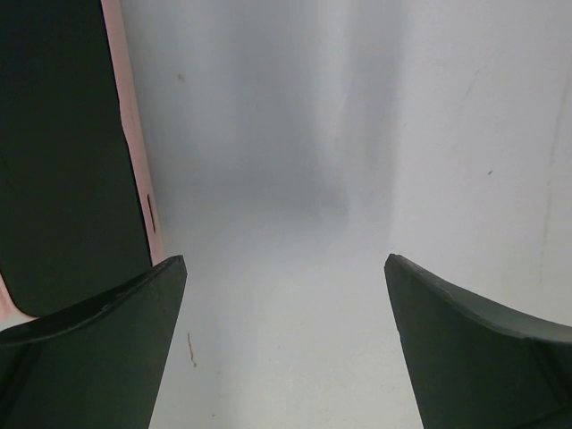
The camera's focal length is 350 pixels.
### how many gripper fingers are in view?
two

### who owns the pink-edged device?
can't tell from a photo

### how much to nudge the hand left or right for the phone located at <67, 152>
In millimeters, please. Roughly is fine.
89 mm to the left

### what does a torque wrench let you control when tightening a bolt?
how much torque is applied

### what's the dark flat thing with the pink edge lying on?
a pale, scuffed surface

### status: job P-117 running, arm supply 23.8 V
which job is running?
P-117

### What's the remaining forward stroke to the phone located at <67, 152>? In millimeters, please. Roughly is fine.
30 mm

